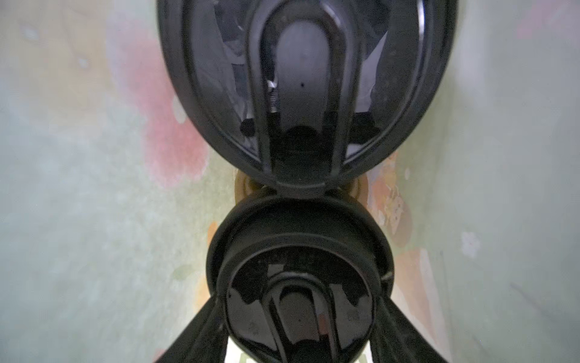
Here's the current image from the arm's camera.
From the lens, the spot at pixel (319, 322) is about 3.2 inches away.
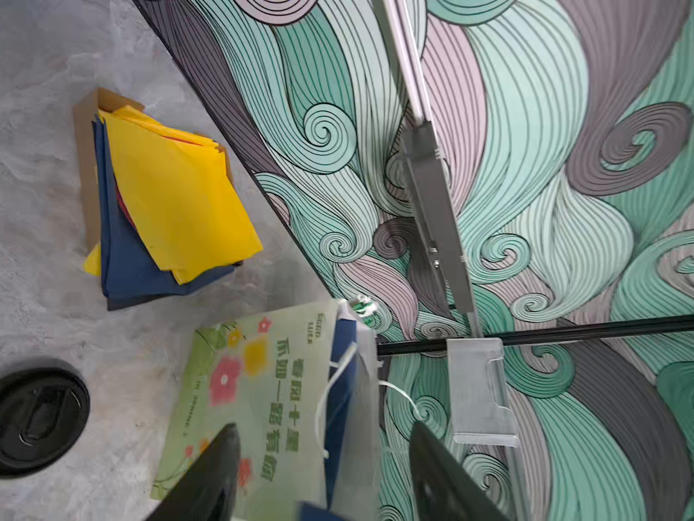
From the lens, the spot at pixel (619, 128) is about 22.1 inches away.
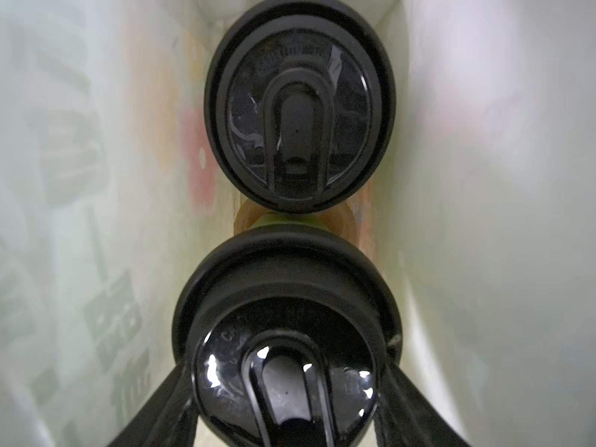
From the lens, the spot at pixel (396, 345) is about 3.8 inches away.
